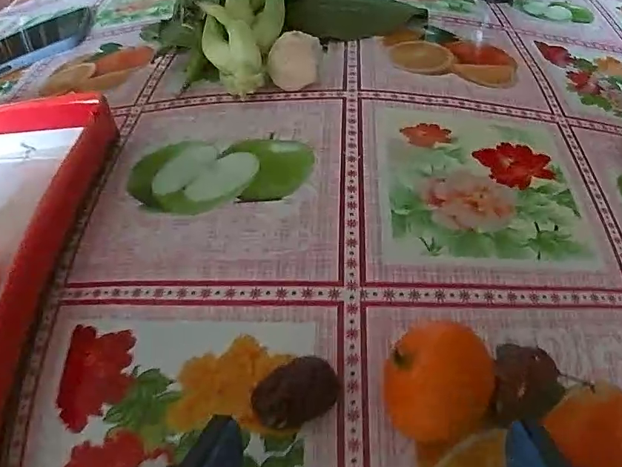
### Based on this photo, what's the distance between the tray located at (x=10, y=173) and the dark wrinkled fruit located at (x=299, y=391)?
About 208 mm

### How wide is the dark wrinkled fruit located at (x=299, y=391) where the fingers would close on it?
About 18 mm

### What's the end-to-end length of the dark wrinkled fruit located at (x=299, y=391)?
About 26 mm

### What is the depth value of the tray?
About 183 mm

